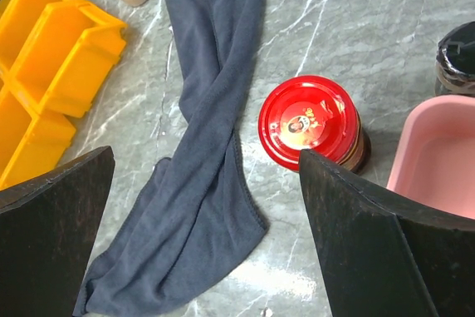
Along the approach direction, how far is the red lid at 310,112 past the fingertips?
1. 150 mm
2. 94 mm
3. 59 mm
4. 240 mm
3
Sideways, where's the red lid at 310,112 compared to the fingertips?
1. right 67 mm
2. left 67 mm
1
Do you know how far the fingertips are from the cloth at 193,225?
1. 256 mm
2. 144 mm
3. 81 mm
4. 46 mm
1
